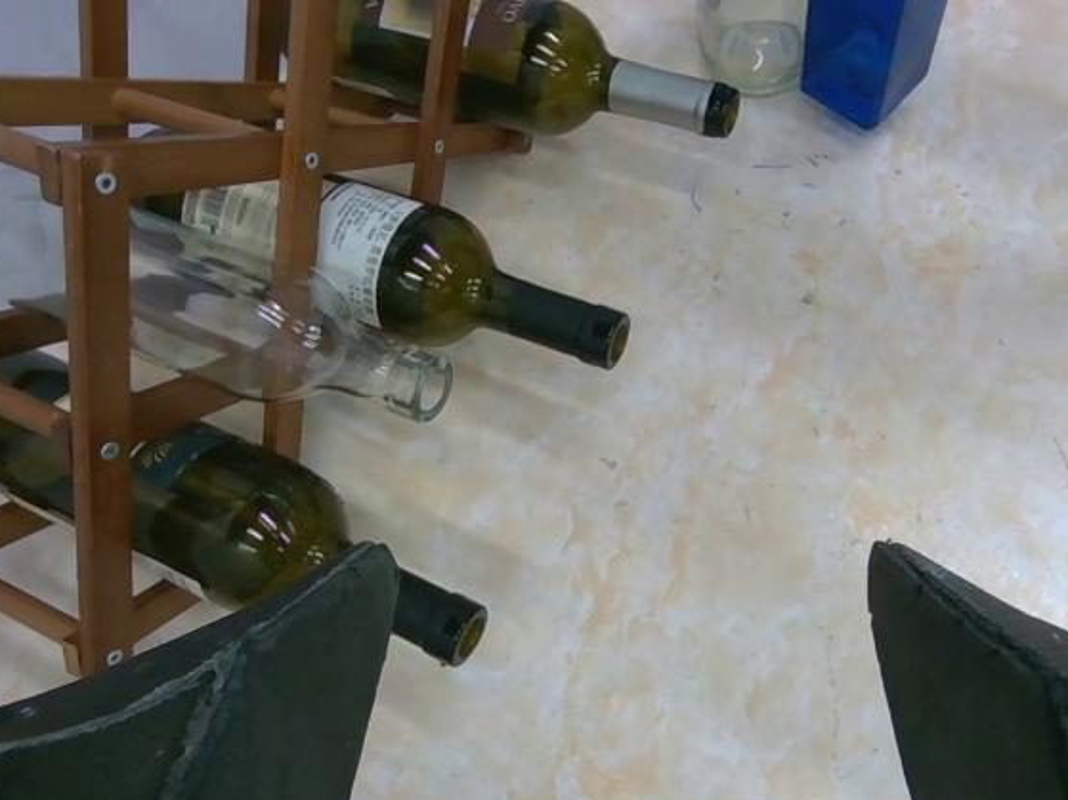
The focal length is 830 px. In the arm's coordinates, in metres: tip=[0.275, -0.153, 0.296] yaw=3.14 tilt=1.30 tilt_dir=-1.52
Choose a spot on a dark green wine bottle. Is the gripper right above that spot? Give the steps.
Dark green wine bottle: pixel (543, 75)
Spot straight below the gripper: (726, 733)
Gap right in the image ≈ -0.079 m
Gap up in the image ≈ 0.338 m
Image right, in the arm's axes = (cos(yaw), sin(yaw)) = (cos(3.14), sin(3.14)) = (-1.000, 0.002)
Image up, in the arm's axes = (-sin(yaw), cos(yaw)) = (-0.002, -1.000)
Move = gap right · image right + gap up · image up = -0.079 · (-1.000, 0.002) + 0.338 · (-0.002, -1.000) = (0.078, -0.338) m
Target = tip + move = (0.275, -0.153) + (0.078, -0.338) = (0.353, -0.491) m
Length of the move = √(0.078² + (-0.338)²) = 0.347 m
Lined up (within 0.02 m)? 0.347 ≥ 0.02, so no
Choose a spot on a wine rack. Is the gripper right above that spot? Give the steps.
Wine rack: pixel (346, 128)
Spot straight below the gripper: (726, 733)
Gap right in the image ≈ -0.163 m
Gap up in the image ≈ 0.269 m
Image right, in the arm's axes = (cos(yaw), sin(yaw)) = (cos(3.14), sin(3.14)) = (-1.000, 0.002)
Image up, in the arm's axes = (-sin(yaw), cos(yaw)) = (-0.002, -1.000)
Move = gap right · image right + gap up · image up = -0.163 · (-1.000, 0.002) + 0.269 · (-0.002, -1.000) = (0.162, -0.269) m
Target = tip + move = (0.275, -0.153) + (0.162, -0.269) = (0.437, -0.422) m
Length of the move = √(0.162² + (-0.269)²) = 0.314 m
Lined up (within 0.02 m)? 0.314 ≥ 0.02, so no
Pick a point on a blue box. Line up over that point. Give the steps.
Blue box: pixel (868, 37)
Spot straight below the gripper: (726, 733)
Gap right in the image ≈ 0.103 m
Gap up in the image ≈ 0.369 m
Image right, in the arm's axes = (cos(yaw), sin(yaw)) = (cos(3.14), sin(3.14)) = (-1.000, 0.002)
Image up, in the arm's axes = (-sin(yaw), cos(yaw)) = (-0.002, -1.000)
Move = gap right · image right + gap up · image up = 0.103 · (-1.000, 0.002) + 0.369 · (-0.002, -1.000) = (-0.104, -0.369) m
Target = tip + move = (0.275, -0.153) + (-0.104, -0.369) = (0.171, -0.522) m
Length of the move = √((-0.104)² + (-0.369)²) = 0.383 m
Already lined up (within 0.02 m)? 0.383 ≥ 0.02, so no
